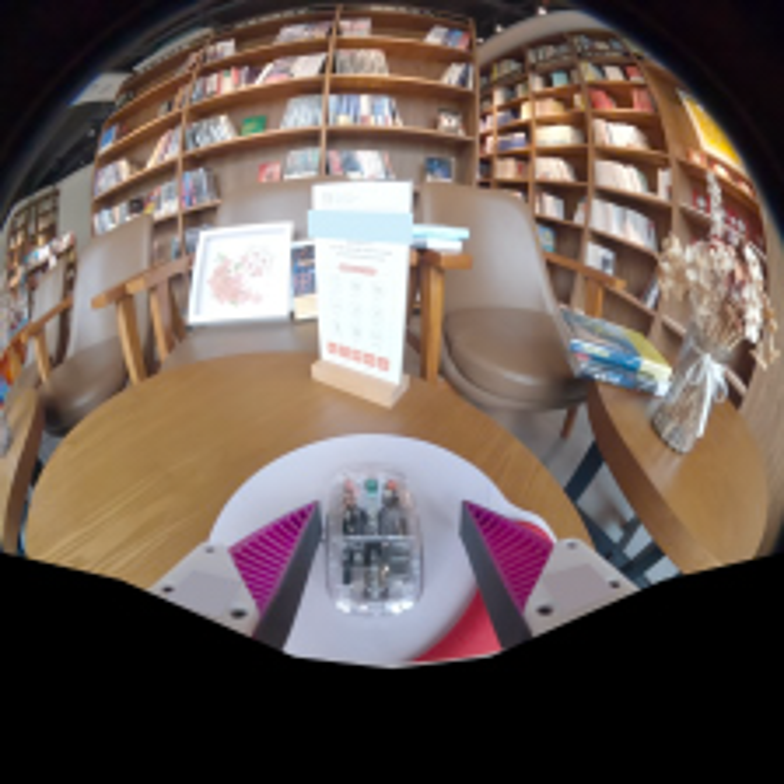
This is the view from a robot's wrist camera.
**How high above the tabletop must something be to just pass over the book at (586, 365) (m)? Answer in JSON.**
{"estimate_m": 0.026}

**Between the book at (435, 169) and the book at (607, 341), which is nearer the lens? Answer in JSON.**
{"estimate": "book at (607, 341)"}

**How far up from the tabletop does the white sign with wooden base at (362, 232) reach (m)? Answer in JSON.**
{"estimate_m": 0.210}

